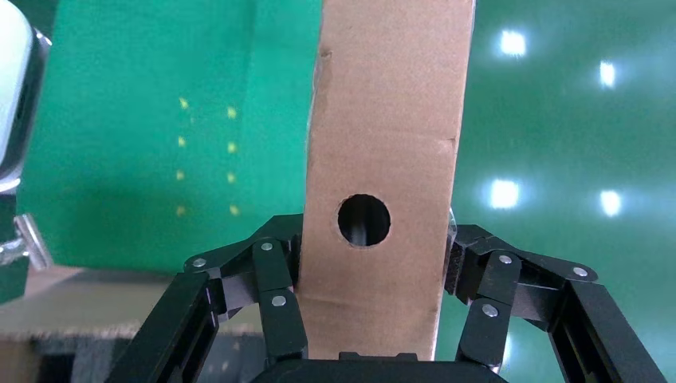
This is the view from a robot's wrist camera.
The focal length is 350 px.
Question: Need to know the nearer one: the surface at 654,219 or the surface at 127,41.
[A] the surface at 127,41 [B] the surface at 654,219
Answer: A

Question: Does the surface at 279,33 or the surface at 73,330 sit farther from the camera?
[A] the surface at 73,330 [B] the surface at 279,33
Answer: B

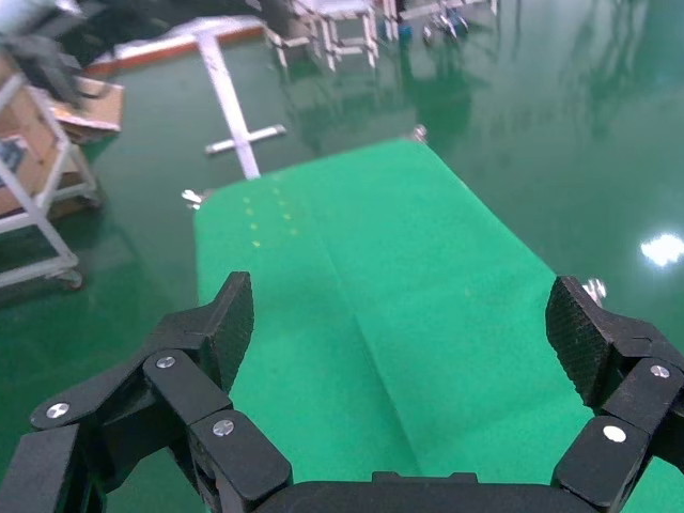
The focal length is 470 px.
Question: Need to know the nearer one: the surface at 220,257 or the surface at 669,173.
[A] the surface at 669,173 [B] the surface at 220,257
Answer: B

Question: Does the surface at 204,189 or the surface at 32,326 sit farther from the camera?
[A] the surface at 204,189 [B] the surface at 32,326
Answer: A

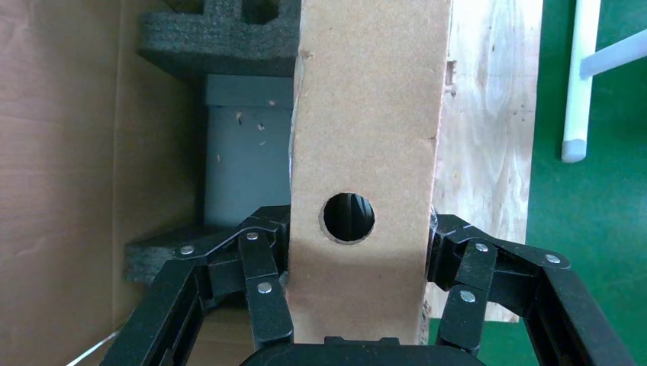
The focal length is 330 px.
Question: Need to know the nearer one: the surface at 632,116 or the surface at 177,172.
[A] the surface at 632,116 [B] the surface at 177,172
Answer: B

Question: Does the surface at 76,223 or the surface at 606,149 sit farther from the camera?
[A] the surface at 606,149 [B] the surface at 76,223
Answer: A

